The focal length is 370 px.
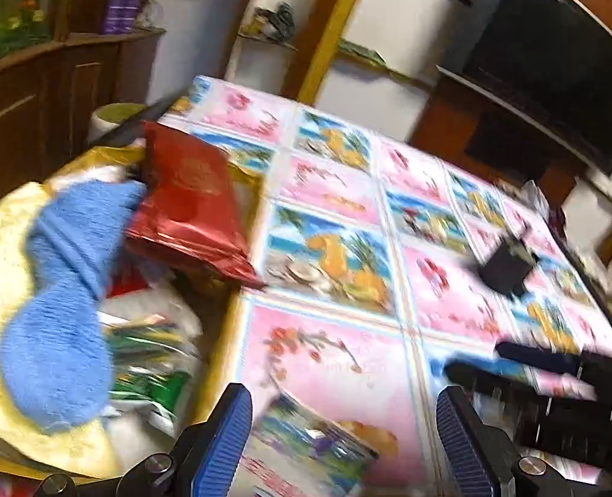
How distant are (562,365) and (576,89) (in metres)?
1.812

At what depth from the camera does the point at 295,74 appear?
1.478 metres

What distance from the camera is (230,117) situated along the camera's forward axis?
0.542 metres

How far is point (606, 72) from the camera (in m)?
1.237

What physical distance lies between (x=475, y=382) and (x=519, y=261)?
0.261m

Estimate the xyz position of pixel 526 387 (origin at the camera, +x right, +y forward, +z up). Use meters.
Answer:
(0.105, 0.146, -0.064)

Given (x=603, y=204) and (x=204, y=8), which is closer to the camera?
(x=204, y=8)

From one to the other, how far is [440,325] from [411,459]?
0.148 m

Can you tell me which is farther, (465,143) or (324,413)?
(465,143)

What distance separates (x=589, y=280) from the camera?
1.931ft

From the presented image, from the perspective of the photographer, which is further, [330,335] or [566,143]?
[566,143]

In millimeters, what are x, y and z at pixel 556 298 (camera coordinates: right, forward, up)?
(373, 464, -63)

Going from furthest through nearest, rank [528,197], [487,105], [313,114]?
[528,197], [487,105], [313,114]

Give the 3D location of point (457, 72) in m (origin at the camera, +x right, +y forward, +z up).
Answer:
(0.614, 1.378, 0.776)

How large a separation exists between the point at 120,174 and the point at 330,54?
55.45 inches

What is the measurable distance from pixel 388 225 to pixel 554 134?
1627 mm

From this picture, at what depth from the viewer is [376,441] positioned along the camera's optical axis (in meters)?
0.208

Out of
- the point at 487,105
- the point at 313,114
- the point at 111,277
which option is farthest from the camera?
the point at 487,105

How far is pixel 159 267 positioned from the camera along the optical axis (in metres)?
0.208

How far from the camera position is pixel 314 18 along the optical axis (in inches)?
52.27

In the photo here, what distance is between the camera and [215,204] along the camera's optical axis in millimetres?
224

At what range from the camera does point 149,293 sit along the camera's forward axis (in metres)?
0.202

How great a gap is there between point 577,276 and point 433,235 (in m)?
0.375
